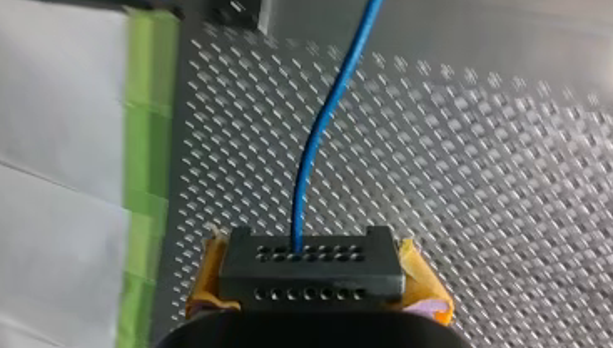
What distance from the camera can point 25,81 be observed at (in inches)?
21.16

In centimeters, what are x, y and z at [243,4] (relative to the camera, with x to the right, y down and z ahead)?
(-5.7, -15.1, 45.4)

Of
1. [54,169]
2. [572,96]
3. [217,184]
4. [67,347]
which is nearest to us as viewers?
[572,96]

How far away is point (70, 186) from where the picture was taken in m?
0.568

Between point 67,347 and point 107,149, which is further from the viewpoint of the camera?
point 67,347

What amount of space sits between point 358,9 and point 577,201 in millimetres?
255

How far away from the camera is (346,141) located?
1.559 feet

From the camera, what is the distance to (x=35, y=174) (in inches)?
22.70

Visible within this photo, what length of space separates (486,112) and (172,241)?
0.351m

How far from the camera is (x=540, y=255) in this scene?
46.9cm

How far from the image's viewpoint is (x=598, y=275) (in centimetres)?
46.3

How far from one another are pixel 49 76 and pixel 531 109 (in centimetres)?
47.2

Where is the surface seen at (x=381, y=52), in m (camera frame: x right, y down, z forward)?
(0.066, -0.106, 0.443)

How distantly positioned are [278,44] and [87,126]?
0.753 feet

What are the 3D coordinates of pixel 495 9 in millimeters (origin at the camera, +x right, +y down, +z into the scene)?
(152, -133, 413)

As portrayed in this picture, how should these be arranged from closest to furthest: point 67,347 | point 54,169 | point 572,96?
point 572,96 → point 54,169 → point 67,347

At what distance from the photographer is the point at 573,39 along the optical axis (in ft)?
1.335

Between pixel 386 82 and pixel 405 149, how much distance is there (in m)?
0.064

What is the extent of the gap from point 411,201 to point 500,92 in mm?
125

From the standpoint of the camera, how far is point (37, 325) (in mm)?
665

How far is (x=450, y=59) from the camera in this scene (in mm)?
433

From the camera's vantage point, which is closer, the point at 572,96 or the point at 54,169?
the point at 572,96

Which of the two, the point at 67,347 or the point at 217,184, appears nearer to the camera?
the point at 217,184
